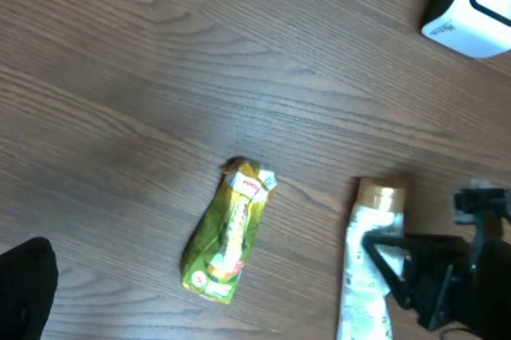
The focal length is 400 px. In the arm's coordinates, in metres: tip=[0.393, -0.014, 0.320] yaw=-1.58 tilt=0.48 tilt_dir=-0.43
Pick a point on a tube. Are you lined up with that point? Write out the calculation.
Tube: at (377, 209)
Where the gripper would land: (192, 147)
Gap right in the image ≈ 0.194 m
Gap up in the image ≈ -0.065 m
Image right, in the arm's axes = (cos(yaw), sin(yaw)) = (cos(-1.58), sin(-1.58)) = (-0.009, -1.000)
Image up, in the arm's axes = (-sin(yaw), cos(yaw)) = (1.000, -0.009)
Move = gap right · image right + gap up · image up = 0.194 · (-0.009, -1.000) + (-0.065) · (1.000, -0.009) = (-0.067, -0.193) m
New position = tip + move = (0.393, -0.014) + (-0.067, -0.193) = (0.326, -0.207) m
Length of the move = √((-0.067)² + (-0.193)²) = 0.204 m
Lined up (within 0.02 m)? 0.204 ≥ 0.02, so no
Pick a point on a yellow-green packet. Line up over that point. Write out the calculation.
Yellow-green packet: at (220, 246)
Where the gripper would land: (192, 147)
Gap right in the image ≈ 0.025 m
Gap up in the image ≈ -0.091 m
Image right, in the arm's axes = (cos(yaw), sin(yaw)) = (cos(-1.58), sin(-1.58)) = (-0.009, -1.000)
Image up, in the arm's axes = (-sin(yaw), cos(yaw)) = (1.000, -0.009)
Move = gap right · image right + gap up · image up = 0.025 · (-0.009, -1.000) + (-0.091) · (1.000, -0.009) = (-0.091, -0.024) m
New position = tip + move = (0.393, -0.014) + (-0.091, -0.024) = (0.302, -0.038) m
Length of the move = √((-0.091)² + (-0.024)²) = 0.094 m
Already lined up (within 0.02 m)? 0.094 ≥ 0.02, so no
